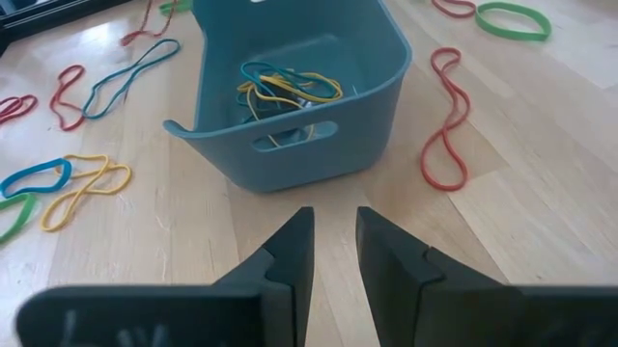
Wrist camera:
[request] Gripper aimed at the small blue-teal plastic bin at pixel (331, 38), within 3 centimeters? Return a boolean.
[reply] False
